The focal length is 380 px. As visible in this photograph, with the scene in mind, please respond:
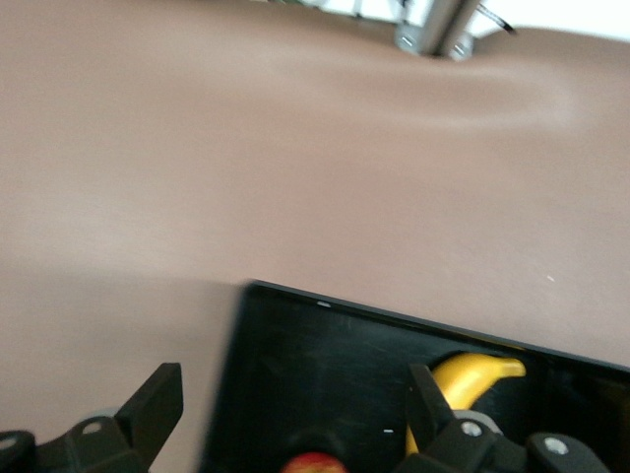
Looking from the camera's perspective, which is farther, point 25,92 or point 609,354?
point 25,92

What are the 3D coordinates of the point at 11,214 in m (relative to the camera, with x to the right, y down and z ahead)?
(-0.321, -0.028, 0.396)

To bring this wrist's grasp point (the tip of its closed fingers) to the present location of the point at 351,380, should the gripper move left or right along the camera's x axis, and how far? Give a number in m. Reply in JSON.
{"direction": "right", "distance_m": 0.044}

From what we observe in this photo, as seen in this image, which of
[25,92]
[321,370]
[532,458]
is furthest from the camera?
[25,92]

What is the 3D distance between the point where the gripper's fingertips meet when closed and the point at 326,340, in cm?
22.2

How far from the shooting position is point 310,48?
41.8cm

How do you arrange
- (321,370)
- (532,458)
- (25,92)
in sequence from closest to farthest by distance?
(532,458), (321,370), (25,92)

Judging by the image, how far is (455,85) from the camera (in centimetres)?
41.4

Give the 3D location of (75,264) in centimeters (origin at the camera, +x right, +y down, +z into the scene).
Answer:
(-25.1, 2.5, 39.0)

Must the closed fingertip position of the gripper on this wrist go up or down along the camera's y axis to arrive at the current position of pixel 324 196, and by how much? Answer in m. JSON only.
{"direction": "up", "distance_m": 0.108}

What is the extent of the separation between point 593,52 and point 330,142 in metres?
0.310

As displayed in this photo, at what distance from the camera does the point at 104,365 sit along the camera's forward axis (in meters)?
0.380

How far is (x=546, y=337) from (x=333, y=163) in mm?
282

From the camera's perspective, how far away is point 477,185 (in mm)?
402

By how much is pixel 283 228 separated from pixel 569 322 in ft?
1.013

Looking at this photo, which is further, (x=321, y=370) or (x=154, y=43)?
(x=154, y=43)

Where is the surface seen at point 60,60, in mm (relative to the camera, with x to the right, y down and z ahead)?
(-282, -197, 414)

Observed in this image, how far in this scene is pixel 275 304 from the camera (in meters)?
0.386

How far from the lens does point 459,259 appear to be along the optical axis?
0.393 meters

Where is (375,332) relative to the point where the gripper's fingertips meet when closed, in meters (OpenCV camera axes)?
(0.068, 0.030, 0.219)

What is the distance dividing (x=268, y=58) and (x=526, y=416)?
45.8cm

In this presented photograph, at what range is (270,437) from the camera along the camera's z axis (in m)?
0.372

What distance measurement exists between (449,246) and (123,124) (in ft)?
1.211

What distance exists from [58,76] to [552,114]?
0.540 meters

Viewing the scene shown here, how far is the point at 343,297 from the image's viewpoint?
0.387 meters

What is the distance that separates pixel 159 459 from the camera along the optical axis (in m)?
0.370

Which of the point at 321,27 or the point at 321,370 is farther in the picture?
the point at 321,27
